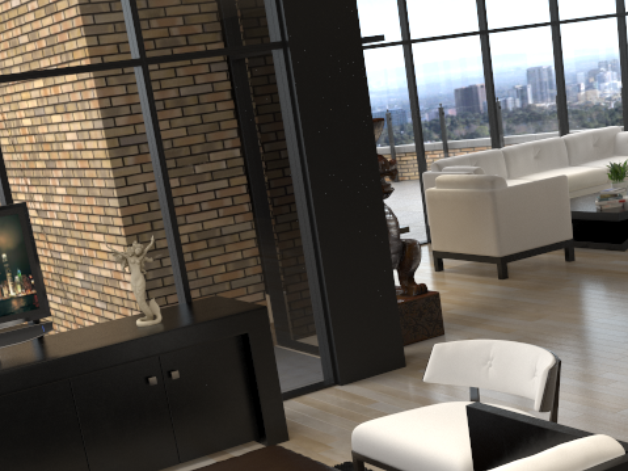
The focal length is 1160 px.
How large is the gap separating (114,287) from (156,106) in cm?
101

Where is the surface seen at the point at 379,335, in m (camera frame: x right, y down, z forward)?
(0.41, 0.62, 7.19)

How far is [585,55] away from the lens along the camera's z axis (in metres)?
13.2

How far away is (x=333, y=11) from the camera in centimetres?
694

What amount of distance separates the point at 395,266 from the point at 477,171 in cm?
357

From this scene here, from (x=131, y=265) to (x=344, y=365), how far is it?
5.55 feet

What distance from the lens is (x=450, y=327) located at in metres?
8.21

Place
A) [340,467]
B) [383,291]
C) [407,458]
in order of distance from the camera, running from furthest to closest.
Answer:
1. [383,291]
2. [340,467]
3. [407,458]

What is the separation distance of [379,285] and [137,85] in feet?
6.11

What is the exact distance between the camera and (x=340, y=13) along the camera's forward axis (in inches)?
274

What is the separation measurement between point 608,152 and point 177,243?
7.60m

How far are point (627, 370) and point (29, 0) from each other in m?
3.75

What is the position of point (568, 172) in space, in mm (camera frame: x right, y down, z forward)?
(2643, -652, 12095)

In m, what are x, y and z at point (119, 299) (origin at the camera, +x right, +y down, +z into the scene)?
(-1.06, 0.36, 6.48)

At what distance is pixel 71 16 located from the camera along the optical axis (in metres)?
6.31

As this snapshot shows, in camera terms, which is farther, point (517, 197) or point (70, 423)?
point (517, 197)

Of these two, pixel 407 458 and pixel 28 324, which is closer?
pixel 407 458

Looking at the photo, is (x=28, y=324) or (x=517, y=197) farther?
(x=517, y=197)

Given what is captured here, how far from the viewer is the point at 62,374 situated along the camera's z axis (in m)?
5.52

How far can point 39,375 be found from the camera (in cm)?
547

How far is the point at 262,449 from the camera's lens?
4.51 m

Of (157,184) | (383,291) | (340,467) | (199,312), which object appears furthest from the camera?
(383,291)

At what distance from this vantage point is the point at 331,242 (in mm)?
6995
